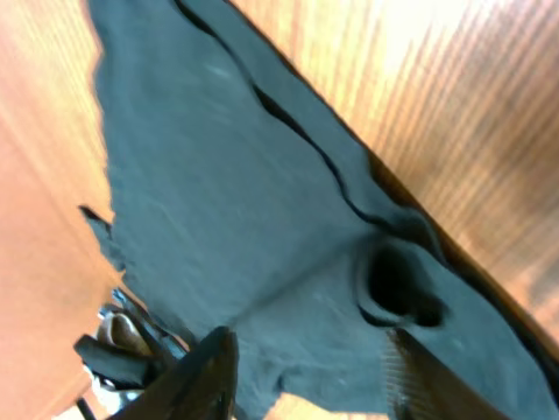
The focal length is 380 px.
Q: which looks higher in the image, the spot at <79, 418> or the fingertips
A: In the image, the fingertips appear higher than the spot at <79, 418>.
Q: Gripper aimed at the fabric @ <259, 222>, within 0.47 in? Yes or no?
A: no
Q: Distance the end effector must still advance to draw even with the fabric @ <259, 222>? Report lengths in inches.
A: Roughly 3.8 in ahead of the tips.
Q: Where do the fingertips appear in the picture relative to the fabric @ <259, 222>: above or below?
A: In the picture, the fingertips are below the fabric @ <259, 222>.
